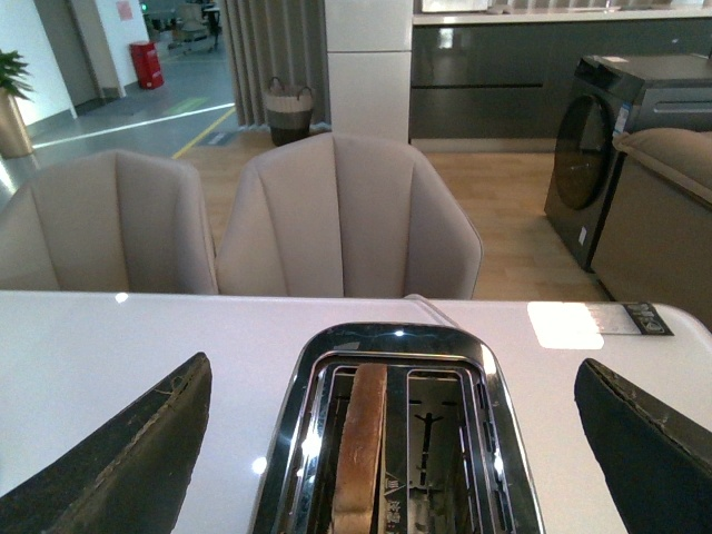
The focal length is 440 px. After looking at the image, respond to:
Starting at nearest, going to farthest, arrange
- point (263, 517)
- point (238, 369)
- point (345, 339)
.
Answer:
1. point (263, 517)
2. point (345, 339)
3. point (238, 369)

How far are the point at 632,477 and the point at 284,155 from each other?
2.708 ft

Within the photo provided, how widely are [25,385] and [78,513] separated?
2.178ft

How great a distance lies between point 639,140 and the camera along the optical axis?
159.7 centimetres

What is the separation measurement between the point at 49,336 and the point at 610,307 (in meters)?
0.85

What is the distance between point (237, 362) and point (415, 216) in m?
0.45

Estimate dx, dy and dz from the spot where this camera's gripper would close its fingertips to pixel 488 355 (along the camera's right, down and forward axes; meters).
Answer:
(0.089, 0.038, 0.223)

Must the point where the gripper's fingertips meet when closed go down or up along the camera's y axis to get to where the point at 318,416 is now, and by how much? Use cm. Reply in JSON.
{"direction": "down", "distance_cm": 7.3}

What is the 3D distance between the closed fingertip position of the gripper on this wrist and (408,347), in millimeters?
234

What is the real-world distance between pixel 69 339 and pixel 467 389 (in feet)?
2.02

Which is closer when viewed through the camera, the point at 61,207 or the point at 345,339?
the point at 345,339

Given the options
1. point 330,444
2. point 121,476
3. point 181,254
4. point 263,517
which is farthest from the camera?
point 181,254

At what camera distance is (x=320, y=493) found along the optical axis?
25.0 cm

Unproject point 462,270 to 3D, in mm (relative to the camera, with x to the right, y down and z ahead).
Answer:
(202, -3, 845)

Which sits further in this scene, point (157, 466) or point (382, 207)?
point (382, 207)

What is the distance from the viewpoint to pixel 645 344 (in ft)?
2.01

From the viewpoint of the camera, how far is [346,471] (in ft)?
0.70

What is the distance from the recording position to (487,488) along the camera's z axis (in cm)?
24.1

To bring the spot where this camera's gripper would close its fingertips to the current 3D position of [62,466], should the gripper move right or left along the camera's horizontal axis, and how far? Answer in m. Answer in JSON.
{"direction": "left", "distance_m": 0.052}

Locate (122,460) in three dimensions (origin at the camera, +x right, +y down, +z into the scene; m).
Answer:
(-0.036, 0.029, 0.068)

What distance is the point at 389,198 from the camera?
87.2 centimetres

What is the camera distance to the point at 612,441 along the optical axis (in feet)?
0.29

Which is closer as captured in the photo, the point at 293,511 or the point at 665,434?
the point at 665,434

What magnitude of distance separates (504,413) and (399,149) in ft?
2.22

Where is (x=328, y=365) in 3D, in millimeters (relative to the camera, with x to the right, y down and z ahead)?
(-20, 68, 324)

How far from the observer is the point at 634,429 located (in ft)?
0.27

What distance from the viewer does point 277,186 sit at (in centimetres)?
83.6
